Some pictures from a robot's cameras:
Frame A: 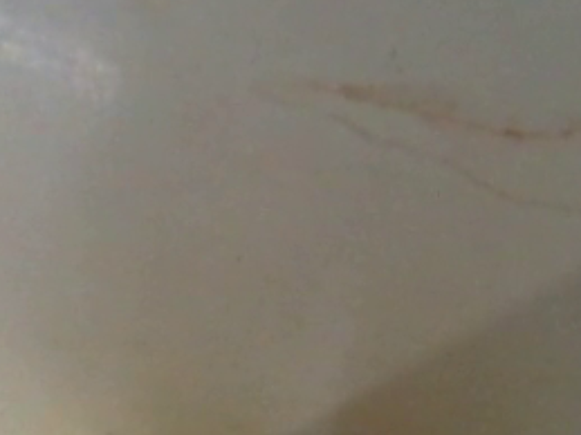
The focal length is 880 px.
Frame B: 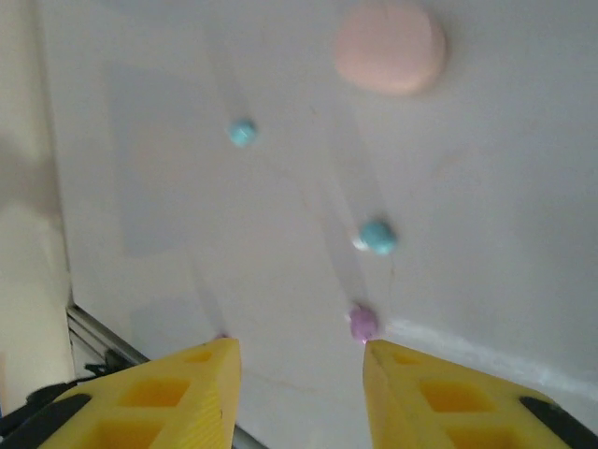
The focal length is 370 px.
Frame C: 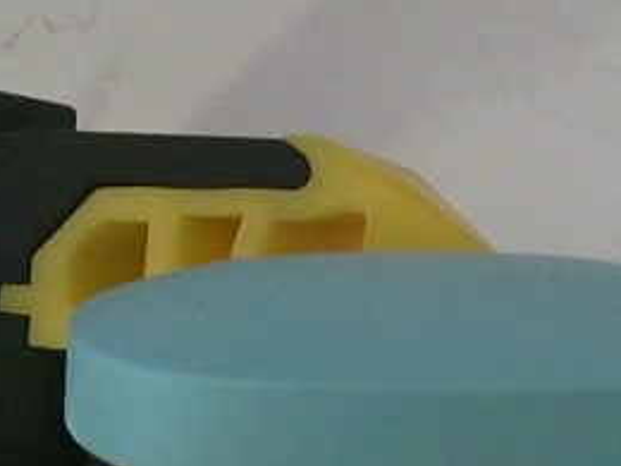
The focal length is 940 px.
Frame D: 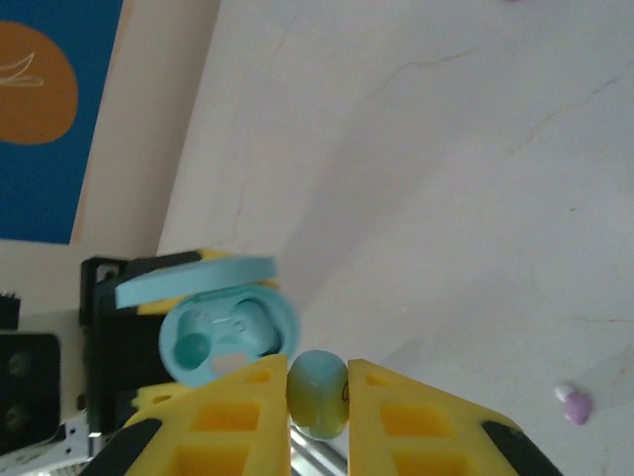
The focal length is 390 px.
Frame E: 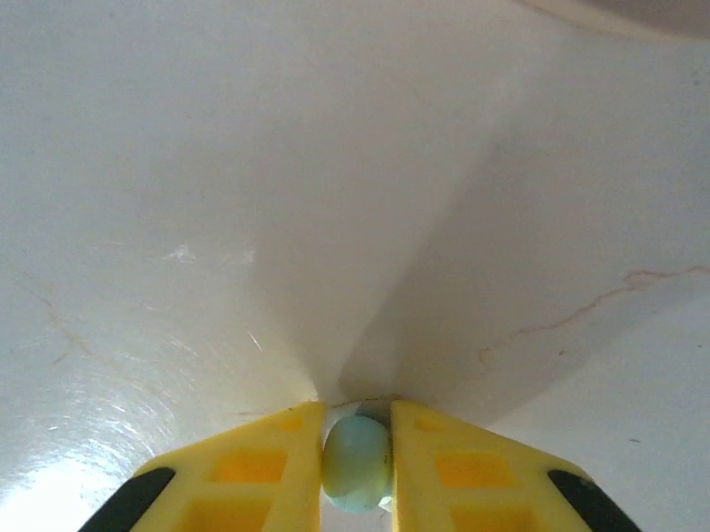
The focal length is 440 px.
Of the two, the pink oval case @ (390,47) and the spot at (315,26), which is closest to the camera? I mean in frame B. the pink oval case @ (390,47)
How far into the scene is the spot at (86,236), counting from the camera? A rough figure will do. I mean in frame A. 7 cm
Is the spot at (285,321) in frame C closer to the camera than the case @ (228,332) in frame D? yes
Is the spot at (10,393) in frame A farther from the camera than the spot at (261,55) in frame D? no
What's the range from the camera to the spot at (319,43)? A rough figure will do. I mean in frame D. 50 cm
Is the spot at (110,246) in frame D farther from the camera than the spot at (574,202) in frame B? yes
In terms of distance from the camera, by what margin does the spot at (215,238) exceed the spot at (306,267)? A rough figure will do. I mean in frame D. 13 cm
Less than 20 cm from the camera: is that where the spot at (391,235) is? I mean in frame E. yes
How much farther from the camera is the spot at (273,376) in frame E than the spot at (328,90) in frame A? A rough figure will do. 3 cm
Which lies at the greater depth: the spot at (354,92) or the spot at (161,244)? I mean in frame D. the spot at (161,244)
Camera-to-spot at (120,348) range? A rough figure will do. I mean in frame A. 8 cm
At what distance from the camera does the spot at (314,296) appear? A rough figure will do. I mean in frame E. 8 cm
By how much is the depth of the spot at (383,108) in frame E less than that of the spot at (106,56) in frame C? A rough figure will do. 43 cm
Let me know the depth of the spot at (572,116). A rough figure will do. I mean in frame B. 16 cm
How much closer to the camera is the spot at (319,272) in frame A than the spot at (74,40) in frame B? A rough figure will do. 45 cm
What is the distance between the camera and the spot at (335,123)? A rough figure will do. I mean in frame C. 42 cm
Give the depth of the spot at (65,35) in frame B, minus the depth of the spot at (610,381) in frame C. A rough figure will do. 47 cm
